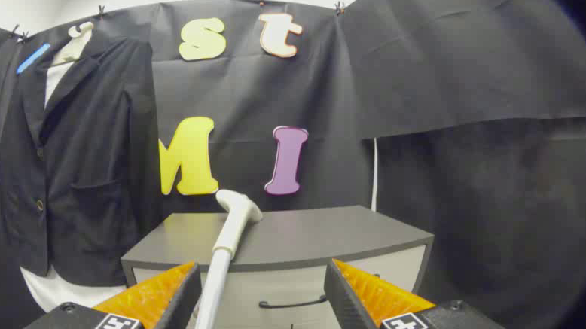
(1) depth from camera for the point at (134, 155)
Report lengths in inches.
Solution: 15.8 in
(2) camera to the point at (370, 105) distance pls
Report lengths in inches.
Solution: 32.2 in
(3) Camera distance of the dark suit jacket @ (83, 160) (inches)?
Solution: 12.8 in
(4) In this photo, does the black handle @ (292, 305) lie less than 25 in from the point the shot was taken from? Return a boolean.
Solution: True
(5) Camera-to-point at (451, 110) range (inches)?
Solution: 20.2 in
